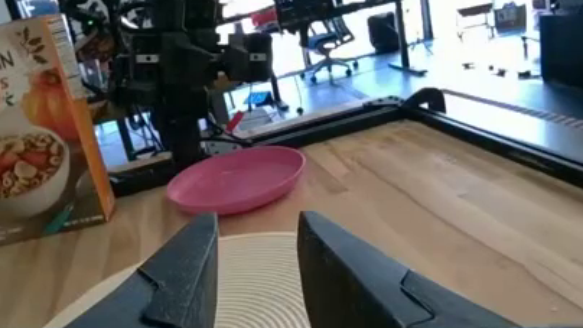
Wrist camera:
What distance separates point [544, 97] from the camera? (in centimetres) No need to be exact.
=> It's about 352 centimetres away.
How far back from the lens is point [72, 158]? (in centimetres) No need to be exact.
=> Roughly 59 centimetres from the viewpoint.
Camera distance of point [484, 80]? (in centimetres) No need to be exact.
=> Somewhere near 417 centimetres.
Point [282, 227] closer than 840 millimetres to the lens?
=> yes
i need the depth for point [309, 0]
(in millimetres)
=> 4101 millimetres.
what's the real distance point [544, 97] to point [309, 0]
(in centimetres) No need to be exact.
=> ~195 centimetres
